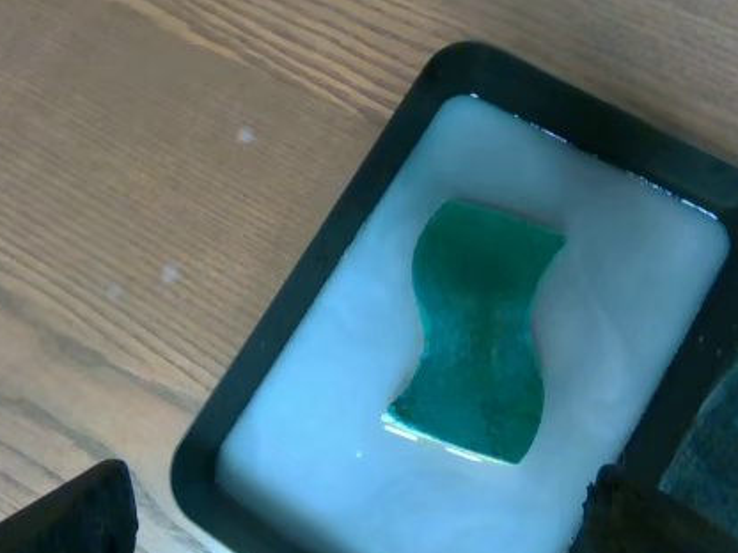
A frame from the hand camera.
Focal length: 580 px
viewer distance to pixel (29,167): 13.5 inches
distance camera to pixel (174,96): 13.6 inches
pixel (577,518) vs pixel (169,144) farther: Pixel (169,144)
